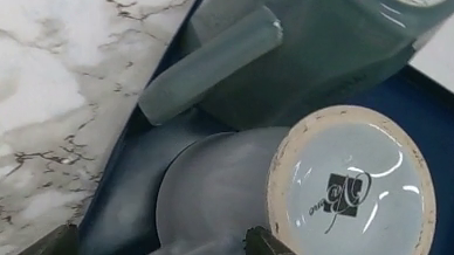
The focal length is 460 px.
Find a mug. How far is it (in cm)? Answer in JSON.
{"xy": [337, 184], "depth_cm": 15.2}
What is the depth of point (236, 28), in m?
0.17
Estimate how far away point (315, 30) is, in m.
0.16
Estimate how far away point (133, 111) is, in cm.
21.9
